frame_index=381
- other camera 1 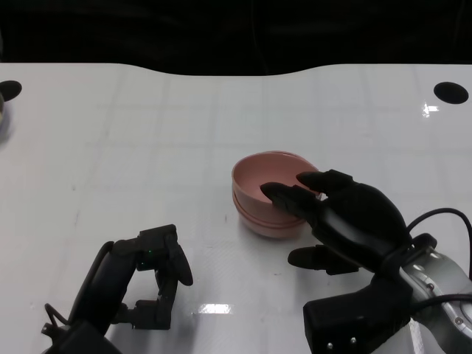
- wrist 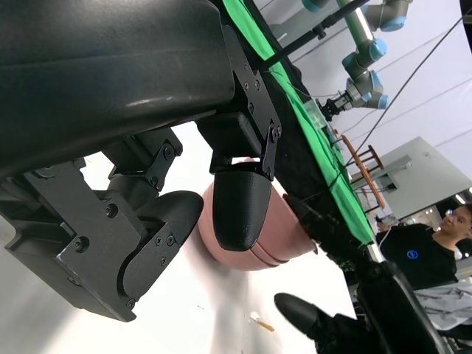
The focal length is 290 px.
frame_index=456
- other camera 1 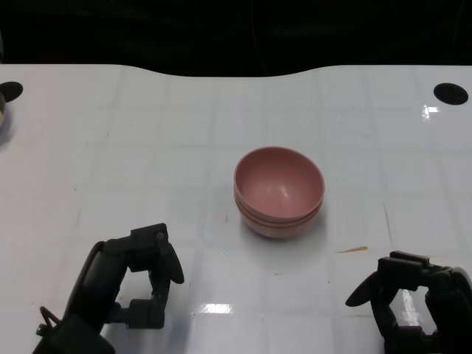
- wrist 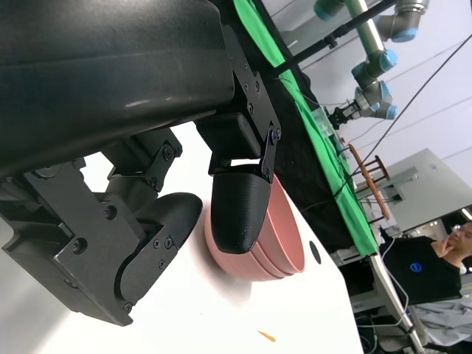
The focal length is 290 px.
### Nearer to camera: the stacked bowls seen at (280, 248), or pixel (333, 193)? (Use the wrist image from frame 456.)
the stacked bowls seen at (280, 248)

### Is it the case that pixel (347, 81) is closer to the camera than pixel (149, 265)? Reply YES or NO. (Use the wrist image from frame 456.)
NO

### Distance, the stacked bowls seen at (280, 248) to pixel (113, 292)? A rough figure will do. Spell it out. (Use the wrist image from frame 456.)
twenty centimetres

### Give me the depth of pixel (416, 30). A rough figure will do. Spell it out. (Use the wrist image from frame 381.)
two hundred four centimetres

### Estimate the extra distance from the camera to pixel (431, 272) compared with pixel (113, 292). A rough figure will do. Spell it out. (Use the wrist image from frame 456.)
one hundred forty centimetres

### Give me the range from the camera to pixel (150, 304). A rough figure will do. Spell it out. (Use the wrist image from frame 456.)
twenty-two centimetres

